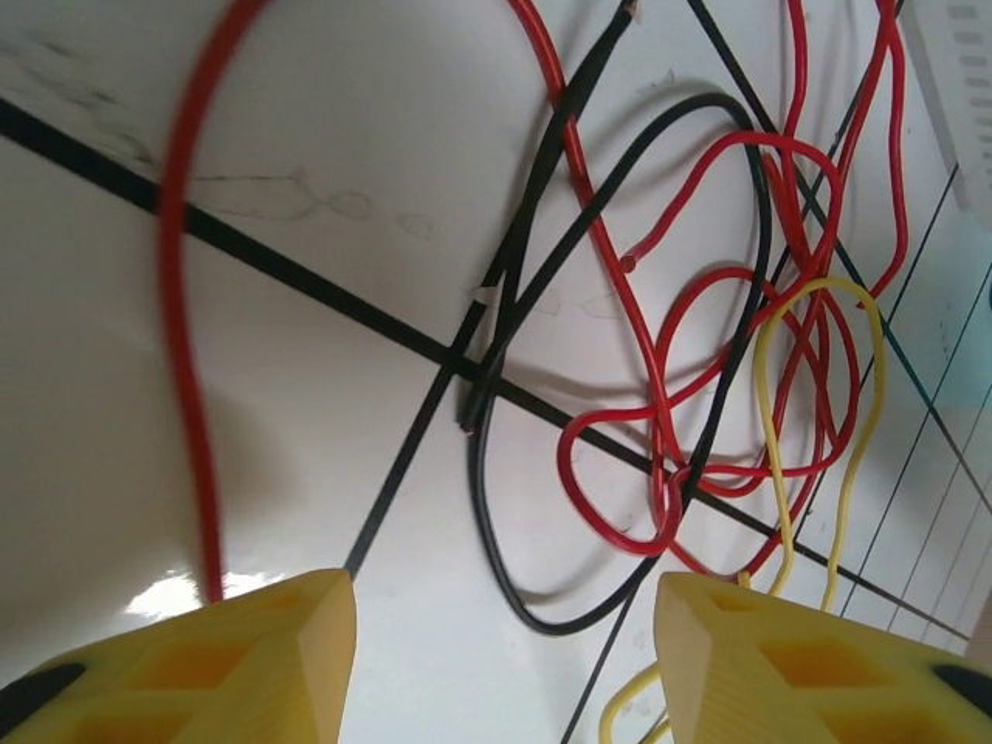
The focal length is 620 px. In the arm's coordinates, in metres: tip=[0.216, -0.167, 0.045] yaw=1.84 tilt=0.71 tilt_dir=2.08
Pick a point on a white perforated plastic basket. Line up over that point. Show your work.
White perforated plastic basket: at (949, 31)
Where the gripper would land: (380, 504)
Error right in the image ≈ 0.198 m
Error up in the image ≈ 0.106 m
Image right, in the arm's axes = (cos(yaw), sin(yaw)) = (cos(1.84), sin(1.84)) = (-0.266, 0.964)
Image up, in the arm's axes = (-sin(yaw), cos(yaw)) = (-0.964, -0.266)
Move = error right · image right + error up · image up = 0.198 · (-0.266, 0.964) + 0.106 · (-0.964, -0.266) = (-0.155, 0.163) m
Target = tip + move = (0.216, -0.167) + (-0.155, 0.163) = (0.061, -0.004) m
Distance to move = √((-0.155)² + 0.163²) = 0.225 m
Lined up before the move (within 0.02 m)? 0.225 ≥ 0.02, so no
